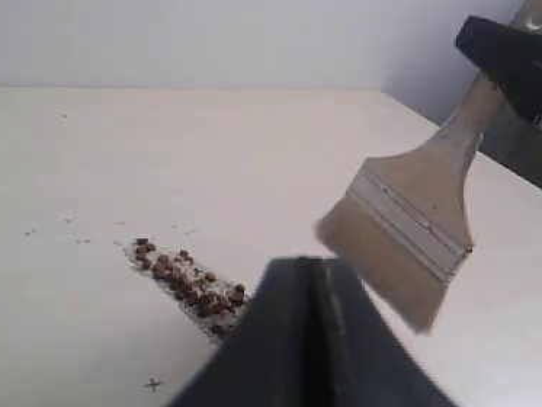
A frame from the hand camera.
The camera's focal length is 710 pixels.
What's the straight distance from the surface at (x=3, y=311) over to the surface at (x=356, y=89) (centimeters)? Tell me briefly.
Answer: The real-world distance between the surface at (x=3, y=311) and the surface at (x=356, y=89) is approximately 74 centimeters.
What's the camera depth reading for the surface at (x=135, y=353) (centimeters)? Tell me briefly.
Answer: In camera coordinates, the surface at (x=135, y=353) has a depth of 45 centimeters.
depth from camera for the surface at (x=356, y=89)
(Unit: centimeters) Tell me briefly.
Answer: Looking through the camera, the surface at (x=356, y=89) is about 108 centimeters away.
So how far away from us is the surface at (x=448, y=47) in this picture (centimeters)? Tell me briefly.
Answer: Relative to the camera, the surface at (x=448, y=47) sits at a depth of 117 centimeters.
